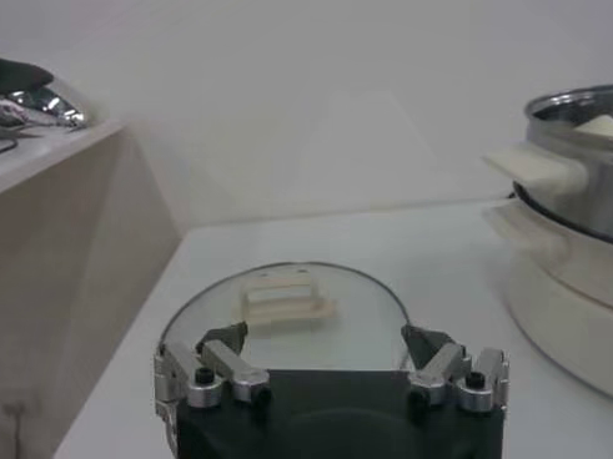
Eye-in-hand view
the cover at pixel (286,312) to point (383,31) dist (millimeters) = 443
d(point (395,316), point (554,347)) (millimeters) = 162
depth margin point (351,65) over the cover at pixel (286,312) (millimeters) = 188
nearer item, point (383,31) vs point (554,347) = point (554,347)
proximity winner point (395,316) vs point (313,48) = point (395,316)
